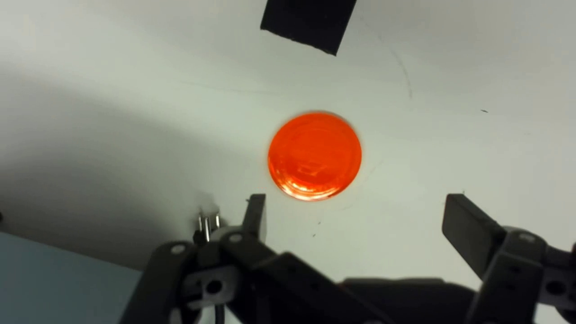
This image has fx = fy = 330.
nearer of the spot at (123, 272) and the spot at (371, 201) - The spot at (123, 272)
depth to the spot at (186, 257) - 10cm
estimated depth of the spot at (382, 128) - 23cm
the spot at (371, 201) distance from the spot at (123, 272) - 18cm
depth of the spot at (139, 101) - 21cm
the spot at (58, 91) range from camera - 20cm
